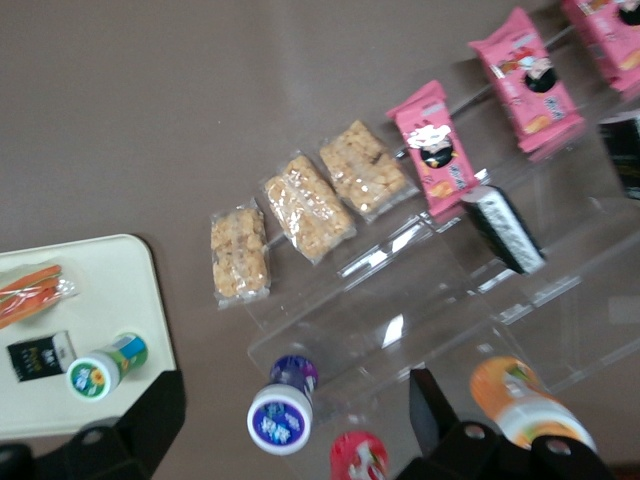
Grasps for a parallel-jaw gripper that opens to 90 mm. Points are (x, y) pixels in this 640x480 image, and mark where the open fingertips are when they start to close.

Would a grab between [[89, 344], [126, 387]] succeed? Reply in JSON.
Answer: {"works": true}

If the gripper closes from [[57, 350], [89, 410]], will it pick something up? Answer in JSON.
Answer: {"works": false, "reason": "misses"}

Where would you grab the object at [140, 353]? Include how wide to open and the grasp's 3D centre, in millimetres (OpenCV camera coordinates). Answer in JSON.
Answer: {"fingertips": [[87, 343], [124, 392]], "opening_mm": 75, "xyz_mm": [-268, 156, 469]}

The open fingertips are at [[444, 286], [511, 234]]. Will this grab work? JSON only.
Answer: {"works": false, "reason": "finger_hits_object"}

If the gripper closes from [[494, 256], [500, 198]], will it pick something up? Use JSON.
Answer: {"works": false, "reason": "too_narrow"}

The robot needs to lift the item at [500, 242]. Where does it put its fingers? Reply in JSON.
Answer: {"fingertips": [[472, 244], [523, 210]]}

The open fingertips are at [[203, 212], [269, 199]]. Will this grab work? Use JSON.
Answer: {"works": false, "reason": "slips"}

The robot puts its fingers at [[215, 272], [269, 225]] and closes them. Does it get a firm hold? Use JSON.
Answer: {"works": false, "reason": "slips"}

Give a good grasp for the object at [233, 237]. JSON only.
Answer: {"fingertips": [[208, 260], [276, 248]]}

